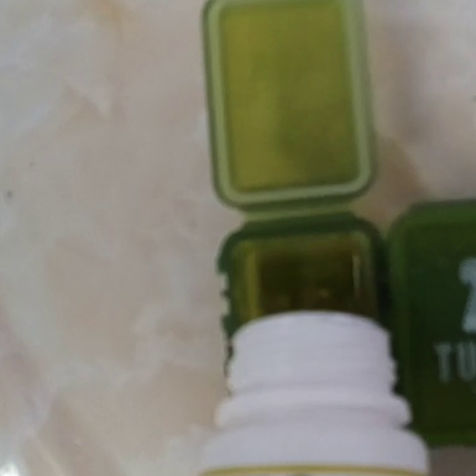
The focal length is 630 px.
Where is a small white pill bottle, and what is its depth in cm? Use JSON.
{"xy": [312, 448], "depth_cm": 7.5}
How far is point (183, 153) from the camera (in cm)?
13.4
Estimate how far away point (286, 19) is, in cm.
11.6
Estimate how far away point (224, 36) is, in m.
0.116
